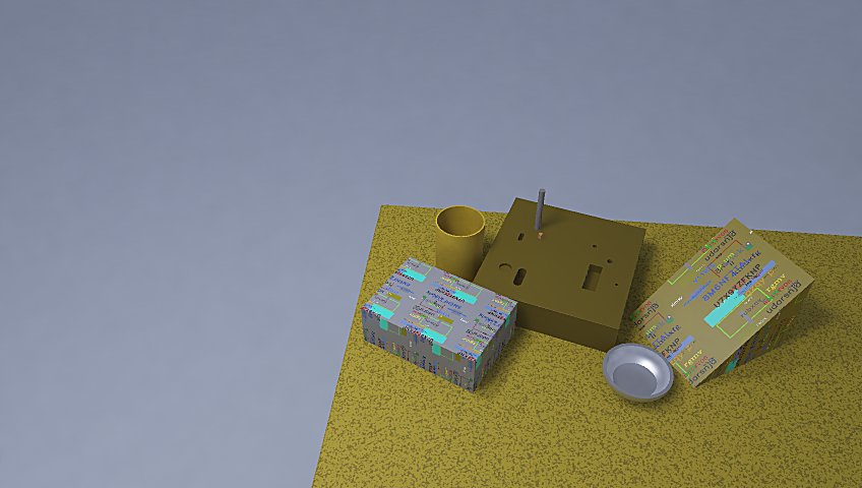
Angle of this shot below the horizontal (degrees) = 42
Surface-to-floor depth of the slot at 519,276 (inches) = 0.7
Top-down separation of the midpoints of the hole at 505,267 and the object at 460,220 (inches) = 3.1
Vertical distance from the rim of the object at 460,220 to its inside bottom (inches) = 3.3
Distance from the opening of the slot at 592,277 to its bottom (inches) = 0.5
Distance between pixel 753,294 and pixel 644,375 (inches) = 6.7
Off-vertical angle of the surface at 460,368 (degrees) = 0
